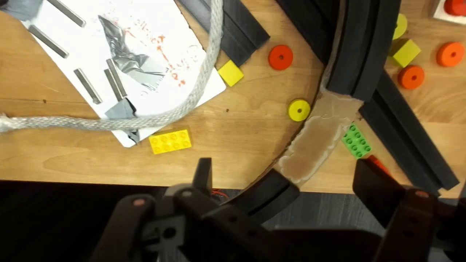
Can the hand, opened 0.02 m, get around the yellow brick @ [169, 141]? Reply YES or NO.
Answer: NO
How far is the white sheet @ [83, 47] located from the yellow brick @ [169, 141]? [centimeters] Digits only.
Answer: 18.8
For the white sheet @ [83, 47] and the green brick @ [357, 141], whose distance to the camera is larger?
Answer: green brick
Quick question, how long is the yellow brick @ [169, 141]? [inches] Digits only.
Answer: 2.7
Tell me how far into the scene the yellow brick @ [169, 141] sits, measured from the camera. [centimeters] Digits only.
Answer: 44.8
